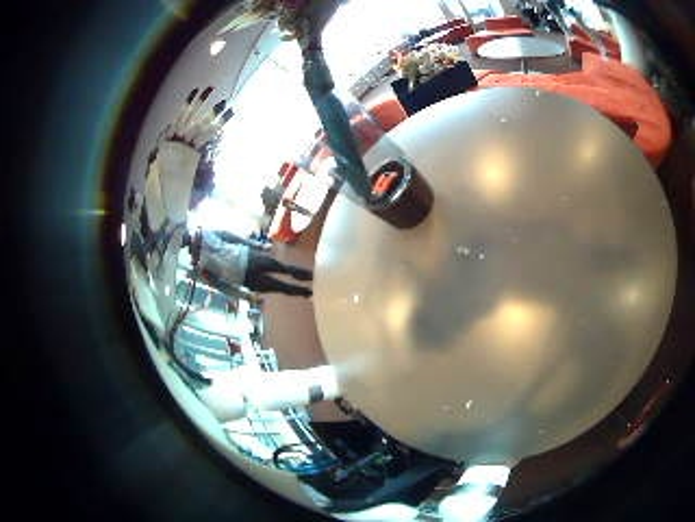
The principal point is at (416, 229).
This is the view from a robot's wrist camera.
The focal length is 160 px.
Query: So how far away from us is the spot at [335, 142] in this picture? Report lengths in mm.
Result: That's 152 mm.
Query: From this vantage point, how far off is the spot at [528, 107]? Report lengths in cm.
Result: Around 27.5 cm.
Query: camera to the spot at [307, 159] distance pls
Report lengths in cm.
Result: I'd say 14.9 cm.
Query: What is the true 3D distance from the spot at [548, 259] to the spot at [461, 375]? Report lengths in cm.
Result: 21.4 cm or so.
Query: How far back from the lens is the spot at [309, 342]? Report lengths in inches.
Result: It's 58.7 in away.
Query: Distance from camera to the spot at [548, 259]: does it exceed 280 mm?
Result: no
